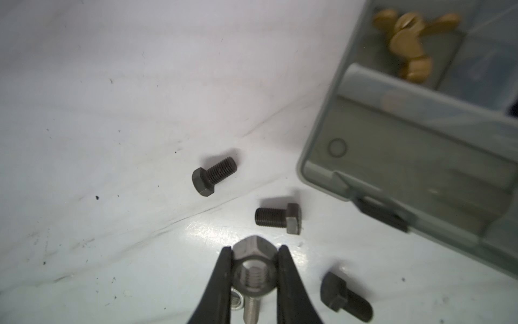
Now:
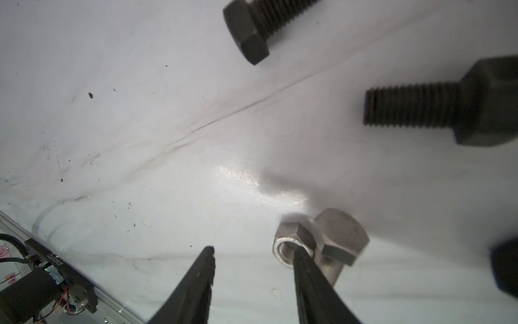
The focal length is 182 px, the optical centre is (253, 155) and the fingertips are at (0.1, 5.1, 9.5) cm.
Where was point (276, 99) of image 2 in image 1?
[220, 207]
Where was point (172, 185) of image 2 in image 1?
[154, 260]
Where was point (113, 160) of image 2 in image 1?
[105, 243]
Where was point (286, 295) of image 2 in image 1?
out of view
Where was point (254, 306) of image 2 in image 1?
out of view
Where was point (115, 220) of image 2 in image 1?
[95, 296]
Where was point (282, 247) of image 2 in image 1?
[231, 295]
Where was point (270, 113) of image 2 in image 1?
[217, 215]
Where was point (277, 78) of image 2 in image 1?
[220, 198]
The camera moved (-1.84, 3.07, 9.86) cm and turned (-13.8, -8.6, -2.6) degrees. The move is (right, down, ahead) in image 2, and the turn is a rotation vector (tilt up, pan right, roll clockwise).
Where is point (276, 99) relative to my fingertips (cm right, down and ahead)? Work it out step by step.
Same point in image 1: (220, 207)
Lens distortion: small, but non-square pixels can throw off triangulation
Estimated depth ≈ 9.7 cm
Right of the camera ≈ 1.2 cm
Down from the camera ≈ -2.8 cm
Offset = (right, down, depth) - fingertips = (1.2, -2.8, 9.7) - (0.1, 5.1, 9.5) = (1.1, -7.9, 0.2) cm
Between the fingers? no
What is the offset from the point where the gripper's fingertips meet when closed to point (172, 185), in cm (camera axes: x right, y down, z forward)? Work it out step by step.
Same point in image 1: (154, 260)
Lens distortion: small
With the camera's turn undone = (154, 260) rotated by (13.8, 8.6, 2.6) degrees = (191, 200)
Parallax in x = 191 - 172 = 19 px
Pixels from centre = 191 - 253 = -62 px
Depth = (focal length · move right - pixels from centre · move ahead) / parallax = (182 · (-1.84) - (-62) · 9.86) / 19 = (-334.88 - (-611.32)) / 19 = 276.44 / 19 = 14.5 cm
Right of the camera ≈ -6.5 cm
Down from the camera ≈ 2.2 cm
Offset = (right, down, depth) - fingertips = (-6.5, 2.2, 14.5) - (0.1, 5.1, 9.5) = (-6.6, -2.9, 5.0) cm
Between the fingers? no
